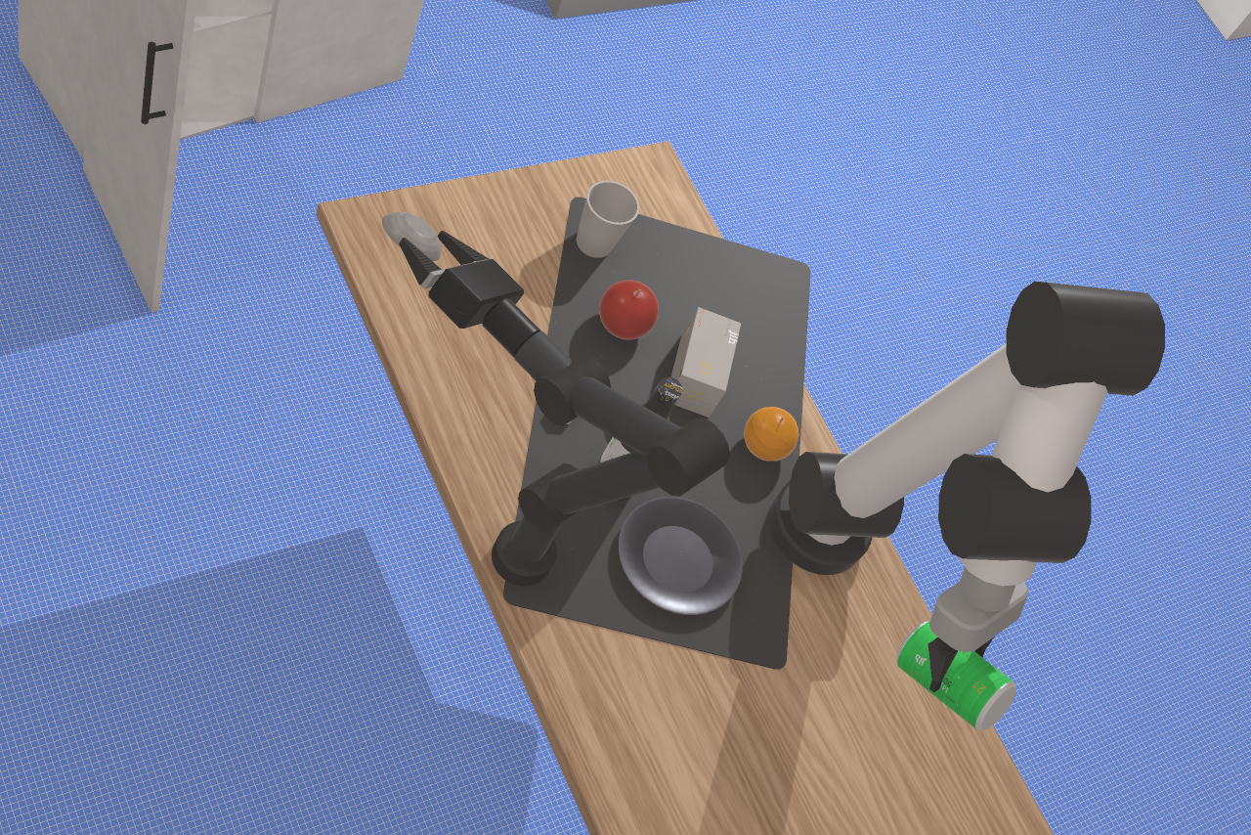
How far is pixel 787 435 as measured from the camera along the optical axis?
7.177 ft

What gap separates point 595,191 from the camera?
2284 millimetres

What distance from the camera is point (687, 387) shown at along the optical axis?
2199 millimetres

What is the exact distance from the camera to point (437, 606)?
268.9 cm

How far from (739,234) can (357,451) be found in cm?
95.8

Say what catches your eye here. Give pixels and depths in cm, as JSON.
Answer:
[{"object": "cup", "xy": [606, 217], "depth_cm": 233.3}, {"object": "bowl", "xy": [412, 233], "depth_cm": 183.8}]

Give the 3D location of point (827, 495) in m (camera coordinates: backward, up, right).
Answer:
(-2.057, -0.097, 0.252)

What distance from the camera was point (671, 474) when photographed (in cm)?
165.7

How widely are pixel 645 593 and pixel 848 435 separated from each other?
45.74 inches

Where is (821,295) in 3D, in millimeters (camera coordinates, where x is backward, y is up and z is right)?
(-3293, 243, 392)

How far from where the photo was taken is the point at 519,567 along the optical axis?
78.62 inches

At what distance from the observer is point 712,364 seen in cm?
220.4

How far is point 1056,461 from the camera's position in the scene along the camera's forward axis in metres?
1.62

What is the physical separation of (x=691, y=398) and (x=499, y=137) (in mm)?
1211

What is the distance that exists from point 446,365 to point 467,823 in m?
0.78

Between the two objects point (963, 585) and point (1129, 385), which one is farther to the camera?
point (963, 585)

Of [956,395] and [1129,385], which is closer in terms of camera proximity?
[1129,385]

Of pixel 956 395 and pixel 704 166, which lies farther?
pixel 704 166
